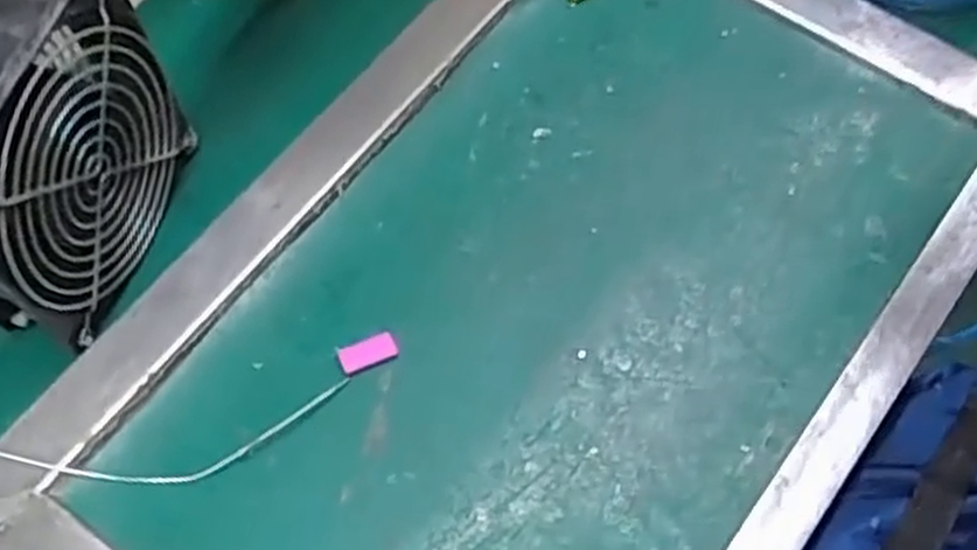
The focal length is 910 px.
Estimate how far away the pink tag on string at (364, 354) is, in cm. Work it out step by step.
Edge pixels: (339, 365), (397, 342)
Physical size: about 2.7 cm
Size in pixels = sqrt((397 - 339)^2 + (365 - 342)^2) = 62 px
Depth = focal length * physical size / size in pixels = 910 * 2.7 / 62 = 39.6 cm
